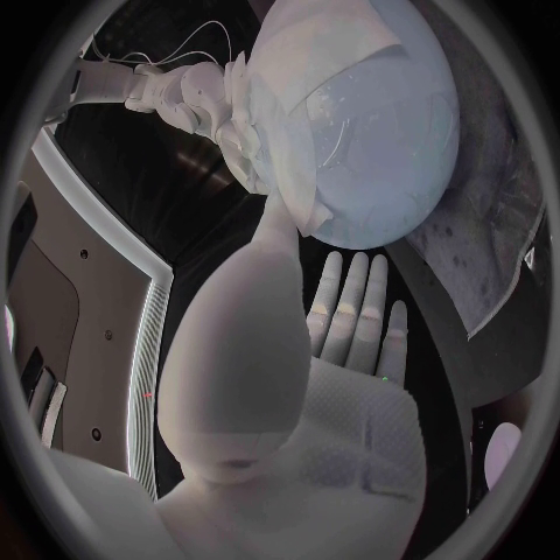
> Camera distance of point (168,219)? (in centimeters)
roughly 113.6 centimeters
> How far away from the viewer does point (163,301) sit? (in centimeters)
roughly 129.6 centimeters
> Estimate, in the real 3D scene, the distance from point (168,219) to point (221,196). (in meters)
roughly 0.522 meters
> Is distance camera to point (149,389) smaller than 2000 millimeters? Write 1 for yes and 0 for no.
1
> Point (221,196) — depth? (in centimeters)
roughly 111.1 centimeters
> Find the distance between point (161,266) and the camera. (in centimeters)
roughly 133.9 centimeters
